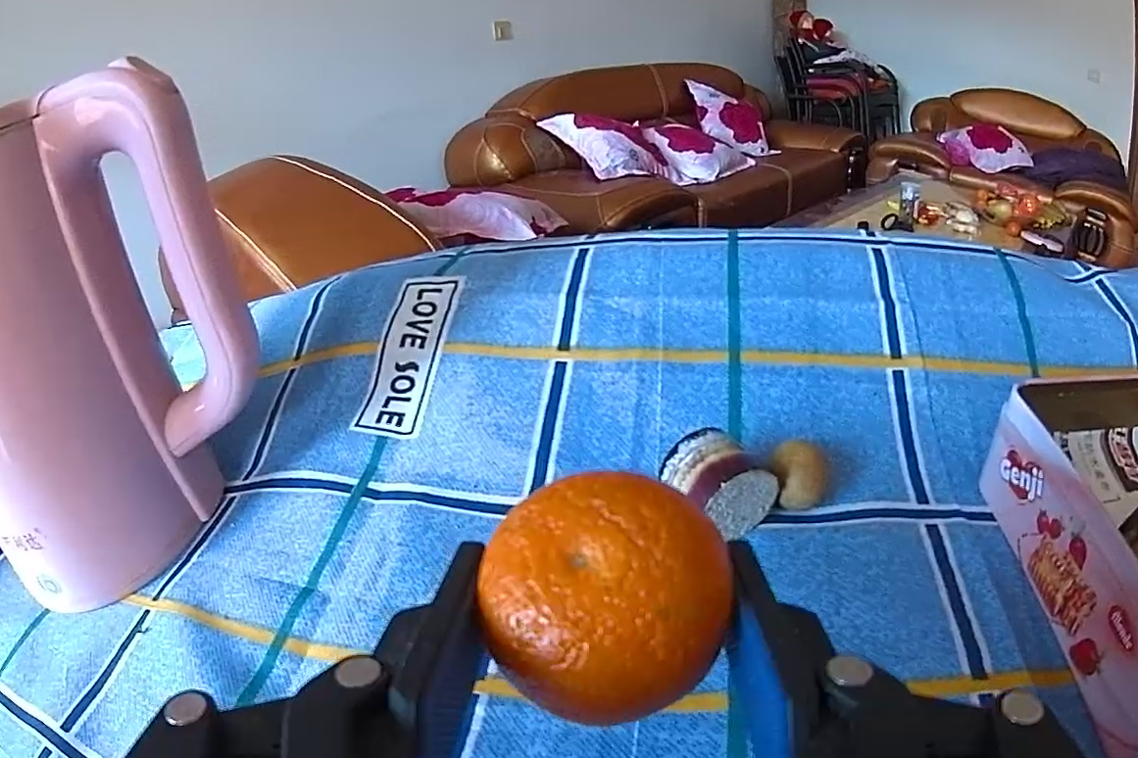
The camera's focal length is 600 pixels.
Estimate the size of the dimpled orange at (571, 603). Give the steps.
Physical size ≈ 4.3 cm
Edges: (482, 621), (731, 572)
Apparent size = √((731 - 482)² + (621 - 572)²) = 254 px
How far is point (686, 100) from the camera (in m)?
2.71
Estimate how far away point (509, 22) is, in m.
2.24
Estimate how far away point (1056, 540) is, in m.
0.16
